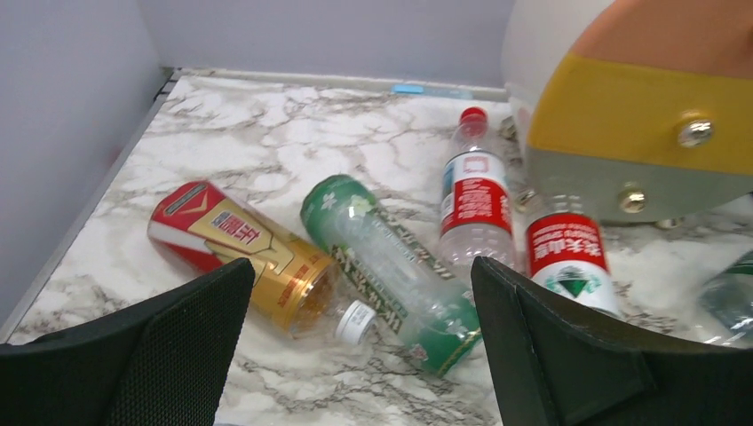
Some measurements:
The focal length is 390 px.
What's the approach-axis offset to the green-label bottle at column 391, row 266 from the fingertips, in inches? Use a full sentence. The approach depth from the fingertips to the green-label bottle at column 391, row 266 is about 2.8 inches.
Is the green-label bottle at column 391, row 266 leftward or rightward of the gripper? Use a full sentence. Relative to my fingers, the green-label bottle at column 391, row 266 is on my right.
